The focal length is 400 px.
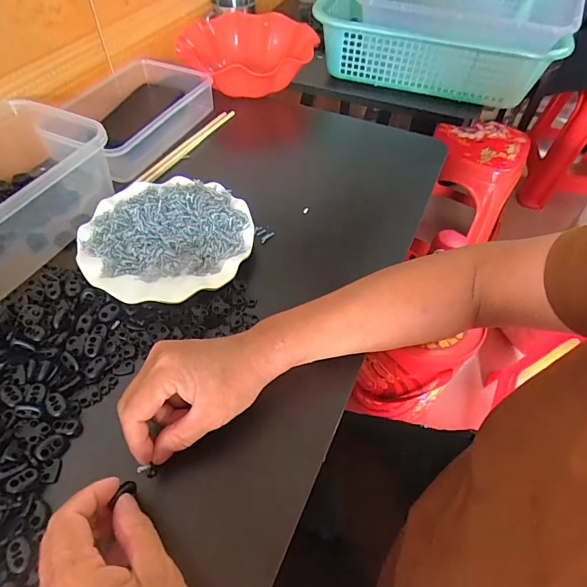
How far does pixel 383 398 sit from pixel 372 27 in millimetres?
756

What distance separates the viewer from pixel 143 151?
66.0cm

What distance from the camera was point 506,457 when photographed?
1.015 ft

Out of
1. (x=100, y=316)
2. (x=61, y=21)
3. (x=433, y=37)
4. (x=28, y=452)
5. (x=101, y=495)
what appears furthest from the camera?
(x=433, y=37)

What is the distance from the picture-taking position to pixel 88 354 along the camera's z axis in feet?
1.17

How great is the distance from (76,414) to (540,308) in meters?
0.38

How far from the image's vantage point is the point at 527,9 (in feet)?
2.38

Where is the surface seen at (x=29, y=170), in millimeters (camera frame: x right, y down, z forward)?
(-344, -159, 517)

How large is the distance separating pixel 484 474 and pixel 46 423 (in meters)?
0.35

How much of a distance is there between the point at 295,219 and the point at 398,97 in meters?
0.32

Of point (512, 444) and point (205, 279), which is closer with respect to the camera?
point (512, 444)

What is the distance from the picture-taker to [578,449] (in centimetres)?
24.7

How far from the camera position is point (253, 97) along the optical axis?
0.67 meters

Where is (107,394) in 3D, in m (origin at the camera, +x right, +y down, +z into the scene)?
(-0.162, 0.088, 0.346)

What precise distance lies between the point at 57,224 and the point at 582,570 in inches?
21.61

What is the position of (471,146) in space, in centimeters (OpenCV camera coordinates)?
(50.5, -41.9, 117.3)

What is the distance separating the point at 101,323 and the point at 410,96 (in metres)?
0.60

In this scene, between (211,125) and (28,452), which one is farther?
(211,125)

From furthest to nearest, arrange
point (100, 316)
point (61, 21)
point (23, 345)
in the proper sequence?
point (61, 21), point (100, 316), point (23, 345)

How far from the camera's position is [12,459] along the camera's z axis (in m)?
0.30

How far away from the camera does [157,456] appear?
0.29m

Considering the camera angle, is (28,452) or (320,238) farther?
(320,238)

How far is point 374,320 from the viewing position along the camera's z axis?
0.34 meters
